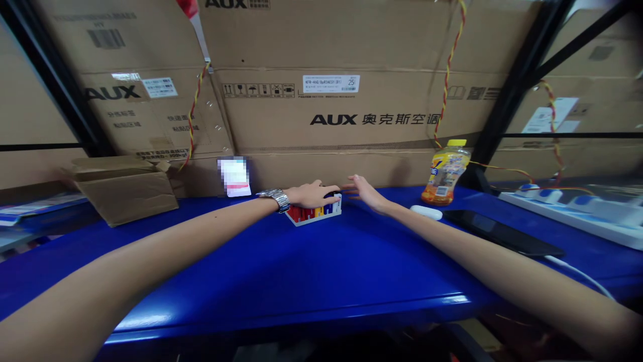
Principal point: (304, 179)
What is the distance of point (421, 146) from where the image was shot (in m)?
0.502

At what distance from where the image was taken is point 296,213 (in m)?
0.325

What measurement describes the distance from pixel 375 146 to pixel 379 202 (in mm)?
272

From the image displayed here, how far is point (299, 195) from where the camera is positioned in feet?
0.907

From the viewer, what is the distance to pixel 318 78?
39.3cm

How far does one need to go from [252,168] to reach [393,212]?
0.415 metres

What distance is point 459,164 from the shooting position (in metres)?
0.361

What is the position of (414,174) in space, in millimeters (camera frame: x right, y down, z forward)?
(390, -25, 549)

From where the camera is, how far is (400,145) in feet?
1.617

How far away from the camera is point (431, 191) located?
1.367 feet

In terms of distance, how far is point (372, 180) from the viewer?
0.539 m

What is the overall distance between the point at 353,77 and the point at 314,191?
399 mm

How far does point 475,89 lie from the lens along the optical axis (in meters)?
0.432

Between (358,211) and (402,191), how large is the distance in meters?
0.257

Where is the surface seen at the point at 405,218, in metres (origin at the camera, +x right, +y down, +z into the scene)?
(0.181, 0.092, 0.277)

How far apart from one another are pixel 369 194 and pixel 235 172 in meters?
0.394

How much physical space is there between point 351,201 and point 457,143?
304 millimetres

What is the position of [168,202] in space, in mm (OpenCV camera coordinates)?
(-357, 79, 408)
